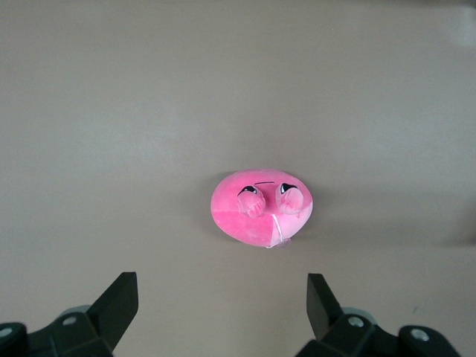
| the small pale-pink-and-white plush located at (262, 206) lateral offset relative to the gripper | Right by 0.043 metres. |
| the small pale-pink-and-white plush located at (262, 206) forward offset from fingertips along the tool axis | 0.281 metres. |
